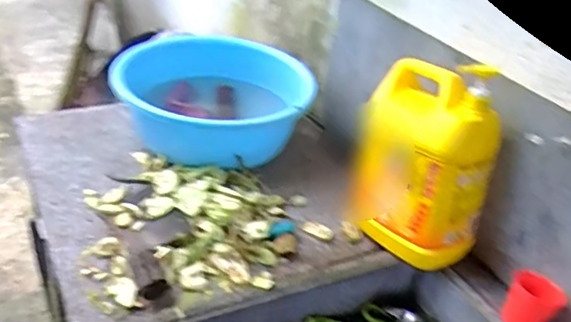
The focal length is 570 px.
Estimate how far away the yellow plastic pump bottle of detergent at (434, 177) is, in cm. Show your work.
Edges: (458, 65), (425, 271)
True size ≈ 32.1 cm
Size in the image = √((458 - 425)² + (271 - 65)²) = 209 px
Distance from the camera = focal length · true size / size in the image = 570 · 32.1 / 209 = 87.5 cm
